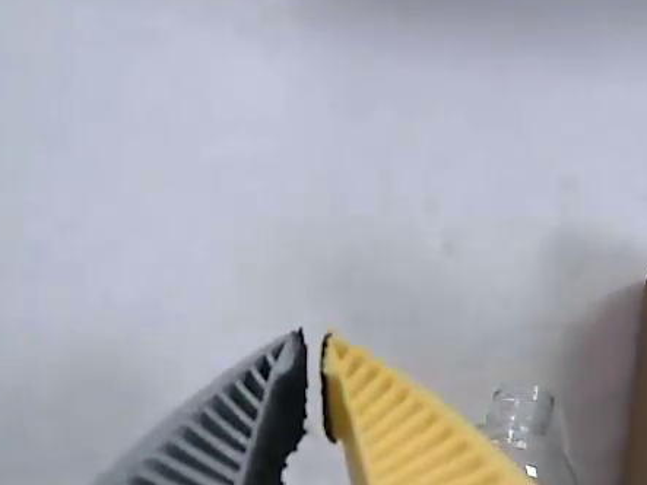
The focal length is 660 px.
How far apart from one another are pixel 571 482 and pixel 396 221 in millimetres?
114

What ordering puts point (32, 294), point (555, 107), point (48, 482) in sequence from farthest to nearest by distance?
point (555, 107) → point (32, 294) → point (48, 482)

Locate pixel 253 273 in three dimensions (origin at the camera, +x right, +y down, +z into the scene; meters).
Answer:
(-0.027, 0.012, 0.254)

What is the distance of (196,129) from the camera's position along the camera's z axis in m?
0.297

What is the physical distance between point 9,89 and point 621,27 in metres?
0.299

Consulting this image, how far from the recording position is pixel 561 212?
0.267m

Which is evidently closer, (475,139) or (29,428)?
(29,428)

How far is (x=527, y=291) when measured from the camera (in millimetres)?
246

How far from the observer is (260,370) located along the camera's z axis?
0.397 ft

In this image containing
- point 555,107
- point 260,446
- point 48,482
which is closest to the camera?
point 260,446

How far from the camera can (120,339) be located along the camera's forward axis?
9.44 inches

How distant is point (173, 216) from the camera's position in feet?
0.884

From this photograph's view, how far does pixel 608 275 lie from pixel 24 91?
26.8 centimetres

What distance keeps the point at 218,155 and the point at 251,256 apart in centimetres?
5.5

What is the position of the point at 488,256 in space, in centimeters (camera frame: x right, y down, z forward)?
(6.5, 0.5, 25.6)

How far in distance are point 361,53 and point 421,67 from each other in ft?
0.100

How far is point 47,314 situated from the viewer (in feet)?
0.807

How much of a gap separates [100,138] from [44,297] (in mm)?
80

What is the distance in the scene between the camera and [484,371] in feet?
0.751

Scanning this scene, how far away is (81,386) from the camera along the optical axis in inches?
9.06

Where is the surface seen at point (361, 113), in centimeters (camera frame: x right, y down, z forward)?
(1.7, -5.9, 30.0)

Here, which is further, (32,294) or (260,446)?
(32,294)

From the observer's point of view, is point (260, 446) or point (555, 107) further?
point (555, 107)
